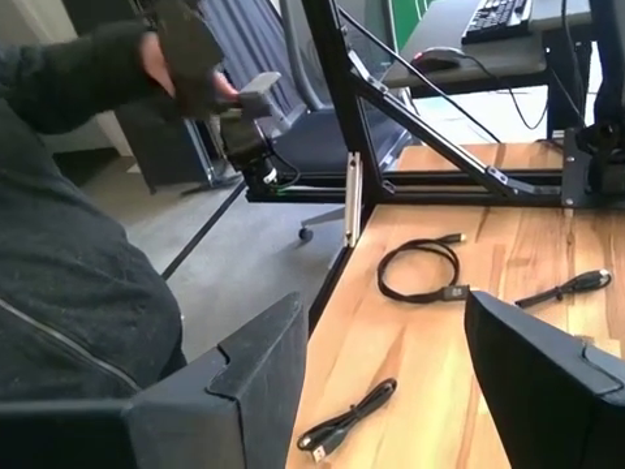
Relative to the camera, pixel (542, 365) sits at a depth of 6.8 cm.
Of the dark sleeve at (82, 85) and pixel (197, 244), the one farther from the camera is pixel (197, 244).
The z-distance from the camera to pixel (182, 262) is 238.3 cm.
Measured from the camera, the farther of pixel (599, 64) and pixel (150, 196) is pixel (150, 196).
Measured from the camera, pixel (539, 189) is 60.6 cm away.
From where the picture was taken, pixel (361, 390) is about 48.7 cm away.
